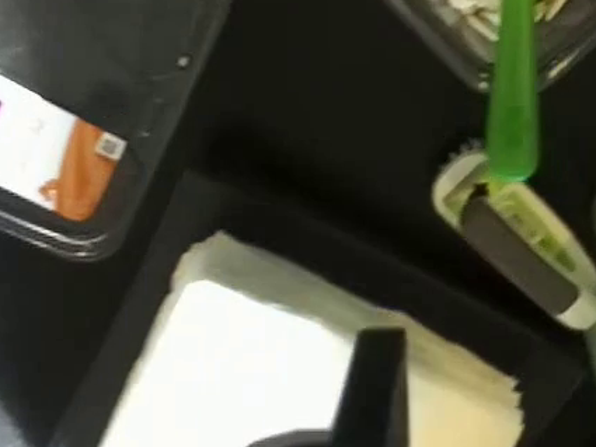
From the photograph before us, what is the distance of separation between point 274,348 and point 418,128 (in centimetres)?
13.2

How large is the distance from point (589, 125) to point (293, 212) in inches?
6.01

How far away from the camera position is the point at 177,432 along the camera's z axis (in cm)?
49.0

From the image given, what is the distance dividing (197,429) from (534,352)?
0.166 m

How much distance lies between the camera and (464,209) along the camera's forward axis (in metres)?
0.464

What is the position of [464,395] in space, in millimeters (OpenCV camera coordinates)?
(77, 80, 471)

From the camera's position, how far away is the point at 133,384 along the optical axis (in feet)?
1.597

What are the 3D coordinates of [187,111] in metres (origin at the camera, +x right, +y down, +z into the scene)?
(-0.052, -0.055, 0.526)

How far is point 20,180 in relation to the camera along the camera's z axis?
1.806 feet

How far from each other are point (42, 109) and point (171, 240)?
9.3cm

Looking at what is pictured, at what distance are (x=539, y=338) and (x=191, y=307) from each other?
0.554 ft

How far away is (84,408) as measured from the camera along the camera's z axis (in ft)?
1.801

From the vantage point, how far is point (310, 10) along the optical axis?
50.0cm

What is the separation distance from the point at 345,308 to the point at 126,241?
0.423 ft

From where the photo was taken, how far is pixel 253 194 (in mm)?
499

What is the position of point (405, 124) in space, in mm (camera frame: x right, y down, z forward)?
(54, -50, 513)

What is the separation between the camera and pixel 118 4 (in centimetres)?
51.1

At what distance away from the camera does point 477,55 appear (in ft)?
1.426
